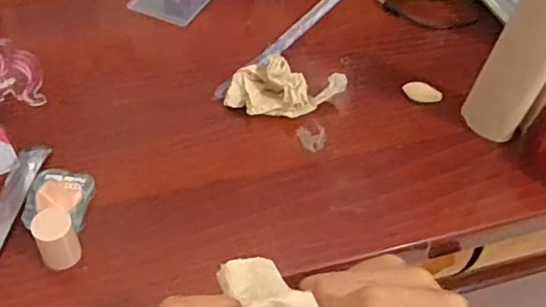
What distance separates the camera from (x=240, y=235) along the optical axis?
417mm

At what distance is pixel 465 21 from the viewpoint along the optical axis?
58.3 cm

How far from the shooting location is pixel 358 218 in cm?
42.9

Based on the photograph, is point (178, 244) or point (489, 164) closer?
point (178, 244)

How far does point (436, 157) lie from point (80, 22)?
1.644 feet

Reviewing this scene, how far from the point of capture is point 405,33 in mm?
555

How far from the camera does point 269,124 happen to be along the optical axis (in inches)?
18.54

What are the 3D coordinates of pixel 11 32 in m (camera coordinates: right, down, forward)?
(-0.328, -0.151, 0.682)

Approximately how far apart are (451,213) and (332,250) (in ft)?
0.310

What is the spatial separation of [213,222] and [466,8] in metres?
0.368

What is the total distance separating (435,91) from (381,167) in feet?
0.331

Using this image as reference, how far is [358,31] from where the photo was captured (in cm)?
54.6

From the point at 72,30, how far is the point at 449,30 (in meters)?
0.472

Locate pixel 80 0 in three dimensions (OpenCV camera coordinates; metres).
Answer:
(-0.251, -0.199, 0.711)

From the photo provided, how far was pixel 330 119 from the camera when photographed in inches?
18.84

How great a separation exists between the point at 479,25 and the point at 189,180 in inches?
13.74

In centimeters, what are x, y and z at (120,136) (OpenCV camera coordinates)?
(-12.4, -1.4, 44.9)

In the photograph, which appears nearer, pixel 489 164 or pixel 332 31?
pixel 489 164

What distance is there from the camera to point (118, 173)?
0.429 m

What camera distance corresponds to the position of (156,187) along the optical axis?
0.427 meters

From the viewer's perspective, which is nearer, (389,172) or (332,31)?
(389,172)

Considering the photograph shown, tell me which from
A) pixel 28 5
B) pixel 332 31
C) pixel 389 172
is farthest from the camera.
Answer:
pixel 28 5

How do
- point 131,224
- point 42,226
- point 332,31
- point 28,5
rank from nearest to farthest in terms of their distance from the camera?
point 42,226
point 131,224
point 332,31
point 28,5
